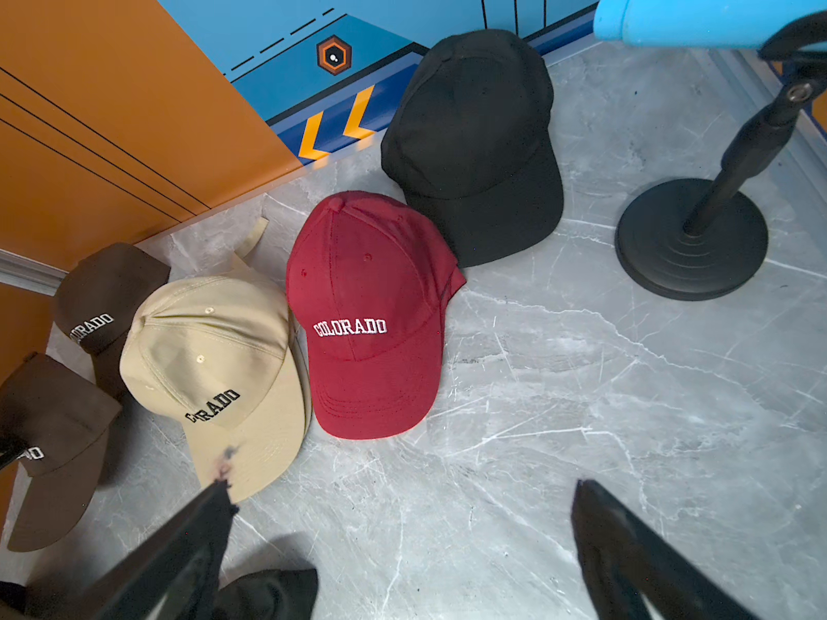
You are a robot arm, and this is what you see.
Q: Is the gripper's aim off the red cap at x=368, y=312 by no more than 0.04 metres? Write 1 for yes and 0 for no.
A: 0
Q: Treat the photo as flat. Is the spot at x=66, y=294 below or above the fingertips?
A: above
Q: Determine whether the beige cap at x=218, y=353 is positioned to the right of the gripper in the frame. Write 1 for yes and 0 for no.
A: 0
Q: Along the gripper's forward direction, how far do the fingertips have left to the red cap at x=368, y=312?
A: 24 centimetres
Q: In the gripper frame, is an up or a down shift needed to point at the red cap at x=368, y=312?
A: down
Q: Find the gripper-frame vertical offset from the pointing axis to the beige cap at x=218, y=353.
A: down by 13 centimetres
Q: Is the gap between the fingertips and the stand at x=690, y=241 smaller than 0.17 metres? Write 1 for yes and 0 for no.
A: 0
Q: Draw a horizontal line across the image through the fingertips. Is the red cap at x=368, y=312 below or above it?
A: above
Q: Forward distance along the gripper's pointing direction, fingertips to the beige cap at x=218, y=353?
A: 26 centimetres
